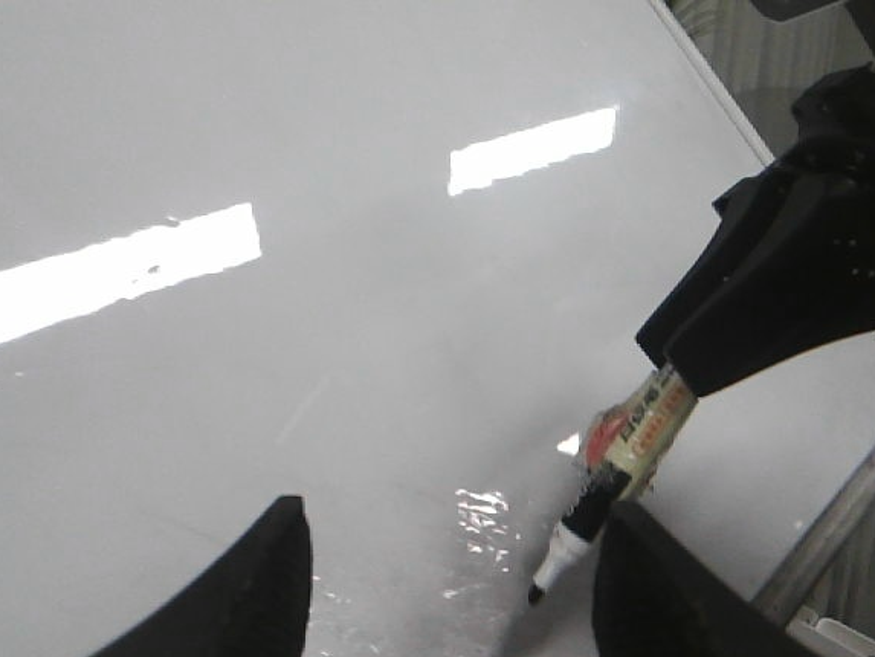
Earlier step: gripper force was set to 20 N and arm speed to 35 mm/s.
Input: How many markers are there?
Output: Just one.
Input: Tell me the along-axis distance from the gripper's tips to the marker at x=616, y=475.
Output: 128 mm
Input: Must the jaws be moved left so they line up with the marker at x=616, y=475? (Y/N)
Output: N
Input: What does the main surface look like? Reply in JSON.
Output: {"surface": "smooth, glossy, light grey or white board"}
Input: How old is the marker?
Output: The photo doesn't show how old the marker is.
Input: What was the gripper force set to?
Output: The gripper force was set to 20 N.
